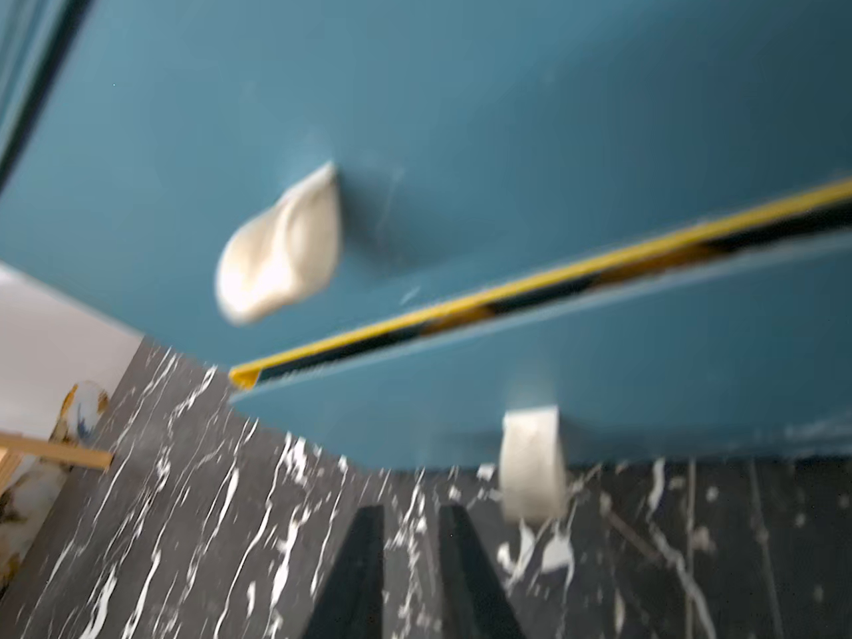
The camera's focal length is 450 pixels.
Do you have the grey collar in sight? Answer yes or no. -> No
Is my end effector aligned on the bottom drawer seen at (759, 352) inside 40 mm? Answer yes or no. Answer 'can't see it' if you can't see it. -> No
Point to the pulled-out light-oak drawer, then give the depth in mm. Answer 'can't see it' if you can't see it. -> can't see it
